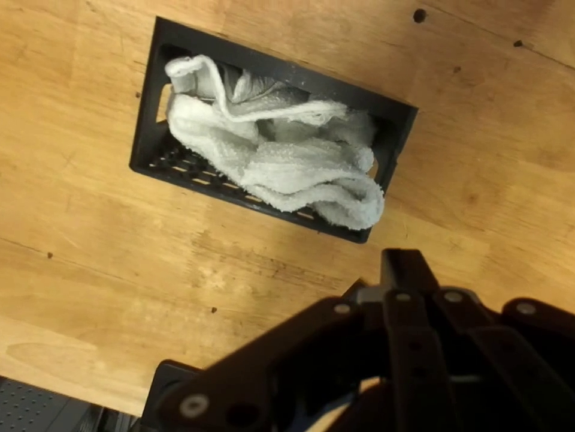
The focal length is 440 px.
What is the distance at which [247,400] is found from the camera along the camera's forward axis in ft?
0.290

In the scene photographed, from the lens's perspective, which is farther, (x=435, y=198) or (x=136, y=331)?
(x=136, y=331)

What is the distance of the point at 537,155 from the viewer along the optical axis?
34.1cm

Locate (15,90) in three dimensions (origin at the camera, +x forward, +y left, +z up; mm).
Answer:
(368, 214, 99)

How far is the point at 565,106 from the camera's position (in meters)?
0.326

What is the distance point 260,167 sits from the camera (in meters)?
0.231

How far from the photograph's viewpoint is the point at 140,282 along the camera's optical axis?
1.366 ft

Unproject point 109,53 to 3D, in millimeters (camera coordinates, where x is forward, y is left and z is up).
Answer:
(350, 135, 124)

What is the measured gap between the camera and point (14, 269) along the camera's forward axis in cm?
42.4

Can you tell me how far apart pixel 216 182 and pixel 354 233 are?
0.085 m

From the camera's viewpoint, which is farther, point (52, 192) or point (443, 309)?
point (52, 192)

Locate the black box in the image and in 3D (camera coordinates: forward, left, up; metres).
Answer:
(298,74), at (0.208, -0.005, 0.067)

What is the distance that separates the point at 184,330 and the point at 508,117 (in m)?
0.344

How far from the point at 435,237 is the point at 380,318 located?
0.272 meters

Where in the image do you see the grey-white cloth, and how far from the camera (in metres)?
(309, 161), 0.222 metres

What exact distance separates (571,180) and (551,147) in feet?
0.111

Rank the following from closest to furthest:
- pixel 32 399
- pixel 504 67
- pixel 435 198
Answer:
pixel 504 67 < pixel 435 198 < pixel 32 399

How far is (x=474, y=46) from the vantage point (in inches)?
12.58

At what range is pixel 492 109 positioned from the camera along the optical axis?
333 mm
